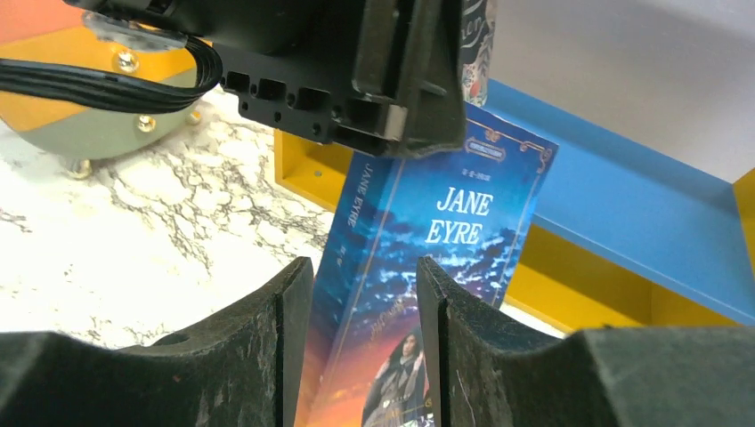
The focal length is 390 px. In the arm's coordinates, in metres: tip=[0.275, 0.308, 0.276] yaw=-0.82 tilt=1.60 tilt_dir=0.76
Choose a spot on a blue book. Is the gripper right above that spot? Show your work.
Blue book: pixel (442, 206)
Spot straight below the gripper: (349, 320)
Offset right in the picture ≈ 0.045 m
Offset up in the picture ≈ 0.057 m
Picture right, in the arm's axes = (cos(yaw), sin(yaw)) = (cos(-0.82), sin(-0.82)) = (0.682, -0.731)
Picture up, in the arm's axes = (-sin(yaw), cos(yaw)) = (0.731, 0.682)
Move = offset right × picture right + offset up × picture up = 0.045 × (0.682, -0.731) + 0.057 × (0.731, 0.682) = (0.072, 0.006) m
New position = tip + move = (0.275, 0.308) + (0.072, 0.006) = (0.347, 0.314) m
Length of the move = √(0.072² + 0.006²) = 0.072 m
Lined up (within 0.02 m)? 0.072 ≥ 0.02, so no
